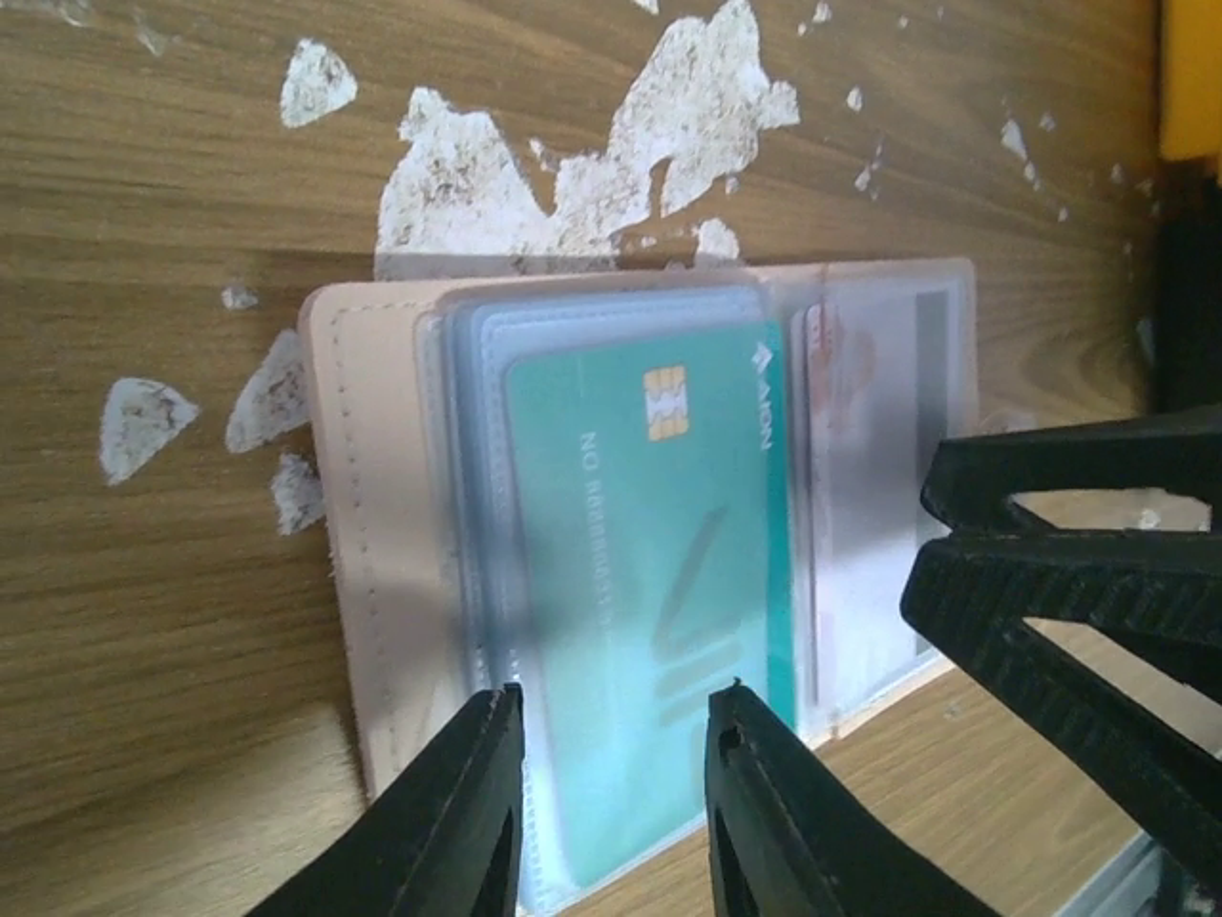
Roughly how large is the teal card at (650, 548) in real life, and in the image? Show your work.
True size ~ 8.5 cm
Opposite edges: (644, 340), (659, 840)
Size in the image = sqrt((659 - 644)**2 + (840 - 340)**2) = 500 px
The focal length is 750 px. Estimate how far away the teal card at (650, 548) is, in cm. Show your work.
Depth = focal length * true size / size in the image = 750 * 8.5 / 500 = 12.8 cm
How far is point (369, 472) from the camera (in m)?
0.097
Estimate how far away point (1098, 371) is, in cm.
24.1
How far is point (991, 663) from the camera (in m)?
0.115
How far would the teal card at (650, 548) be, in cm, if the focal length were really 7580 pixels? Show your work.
Depth = focal length * true size / size in the image = 7580 * 8.5 / 500 = 128.9 cm
